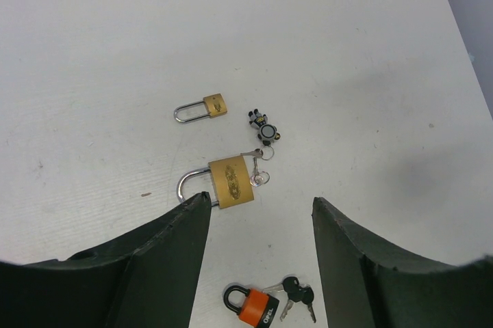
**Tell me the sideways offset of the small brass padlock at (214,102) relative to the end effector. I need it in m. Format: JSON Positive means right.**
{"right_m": -0.078}

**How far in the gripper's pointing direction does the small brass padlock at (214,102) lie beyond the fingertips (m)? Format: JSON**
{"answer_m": 0.261}

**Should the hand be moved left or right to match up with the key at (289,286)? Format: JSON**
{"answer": "right"}

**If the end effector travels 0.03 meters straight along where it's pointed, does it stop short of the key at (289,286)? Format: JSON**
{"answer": true}

